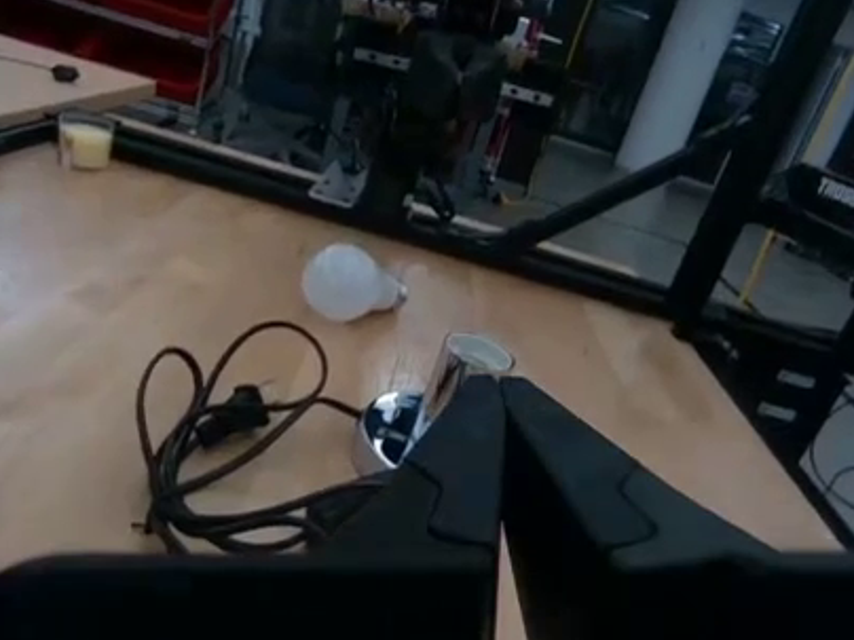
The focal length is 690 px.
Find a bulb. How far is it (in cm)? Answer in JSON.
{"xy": [349, 288], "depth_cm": 52.4}
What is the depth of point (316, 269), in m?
0.519
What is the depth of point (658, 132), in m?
4.578
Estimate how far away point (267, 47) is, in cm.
353.4
